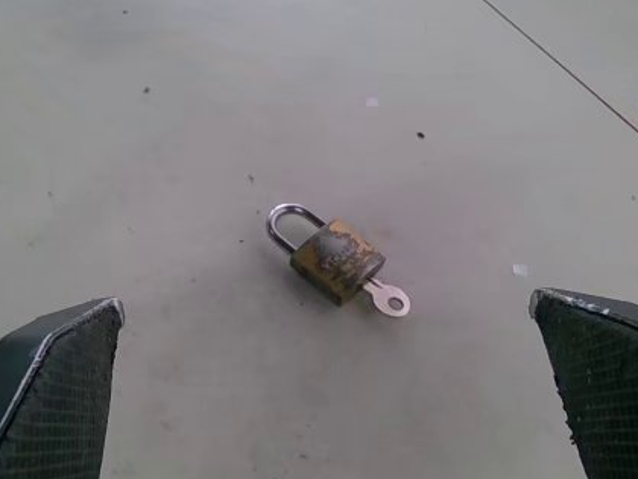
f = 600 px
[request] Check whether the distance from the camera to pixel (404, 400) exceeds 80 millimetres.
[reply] yes
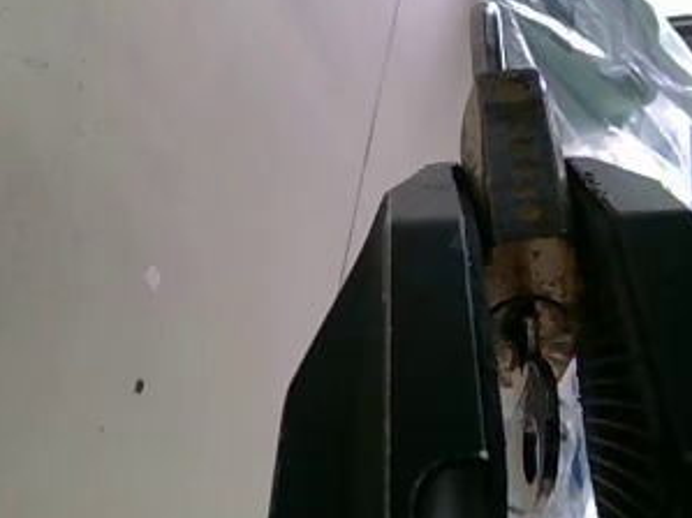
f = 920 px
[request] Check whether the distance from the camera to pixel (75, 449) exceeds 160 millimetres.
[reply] yes
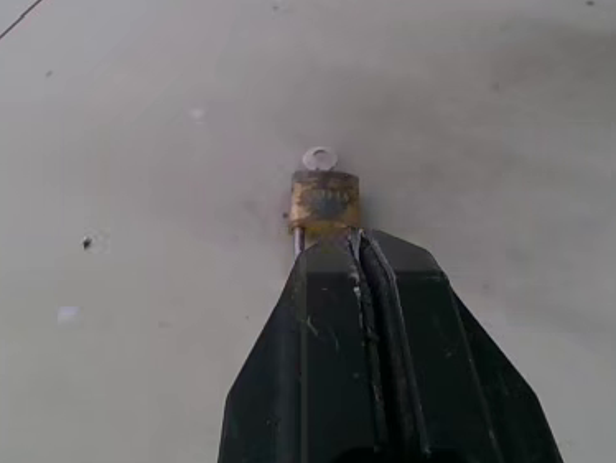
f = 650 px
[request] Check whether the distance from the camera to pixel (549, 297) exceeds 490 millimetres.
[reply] no
